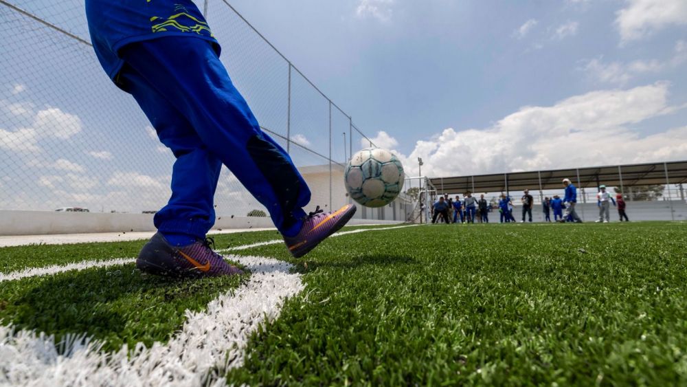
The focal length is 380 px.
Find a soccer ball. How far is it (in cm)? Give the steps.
Pixel: (374, 177)
Opposite edges: (350, 196), (397, 159)
Size in pixels = sqrt((397 - 350)**2 + (196 - 159)**2) = 60 px
Real size ~ 22.0 cm
Distance = focal length * real size / size in pixels = 380 * 22.0 / 60 = 139.3 cm
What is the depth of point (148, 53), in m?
0.54
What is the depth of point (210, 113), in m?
0.55
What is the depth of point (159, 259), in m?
0.53
